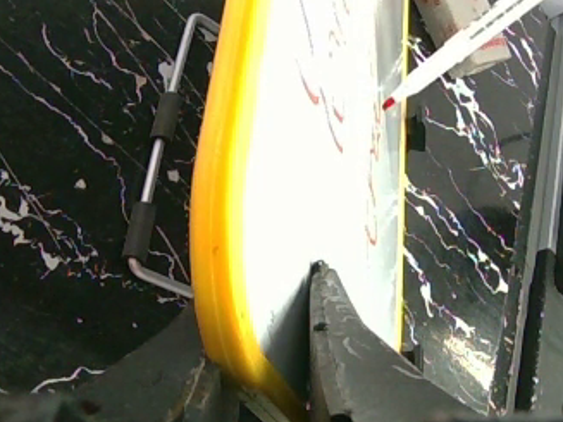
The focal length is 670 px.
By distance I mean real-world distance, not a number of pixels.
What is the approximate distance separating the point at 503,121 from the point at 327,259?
463 mm

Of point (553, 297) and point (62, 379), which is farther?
point (553, 297)

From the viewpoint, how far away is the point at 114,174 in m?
0.295

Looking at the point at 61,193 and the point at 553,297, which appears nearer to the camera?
the point at 61,193

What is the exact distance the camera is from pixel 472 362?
17.09 inches

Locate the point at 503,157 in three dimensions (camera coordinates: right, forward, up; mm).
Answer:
(182, 551, 44)

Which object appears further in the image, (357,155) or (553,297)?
(553,297)

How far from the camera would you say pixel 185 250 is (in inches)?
12.33

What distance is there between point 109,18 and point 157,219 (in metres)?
0.102

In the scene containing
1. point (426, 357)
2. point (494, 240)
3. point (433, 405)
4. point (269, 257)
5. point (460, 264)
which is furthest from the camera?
point (494, 240)

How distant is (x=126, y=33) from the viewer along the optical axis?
1.061 feet

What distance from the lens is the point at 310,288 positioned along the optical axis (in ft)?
0.439

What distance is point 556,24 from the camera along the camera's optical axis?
2.538 feet

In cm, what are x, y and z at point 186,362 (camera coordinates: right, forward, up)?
(-1.3, 9.4, -2.1)

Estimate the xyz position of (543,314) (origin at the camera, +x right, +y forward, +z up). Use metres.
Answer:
(0.194, 0.500, -0.077)

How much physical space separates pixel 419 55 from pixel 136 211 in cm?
29.5

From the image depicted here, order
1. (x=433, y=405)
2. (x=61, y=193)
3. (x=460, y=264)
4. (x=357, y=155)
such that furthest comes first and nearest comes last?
(x=460, y=264)
(x=61, y=193)
(x=357, y=155)
(x=433, y=405)

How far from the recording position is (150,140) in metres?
0.314

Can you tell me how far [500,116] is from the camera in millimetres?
573

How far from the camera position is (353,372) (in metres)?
0.091

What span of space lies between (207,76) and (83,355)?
6.32 inches

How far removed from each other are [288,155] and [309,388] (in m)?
0.042

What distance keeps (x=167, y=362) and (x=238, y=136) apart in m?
0.033
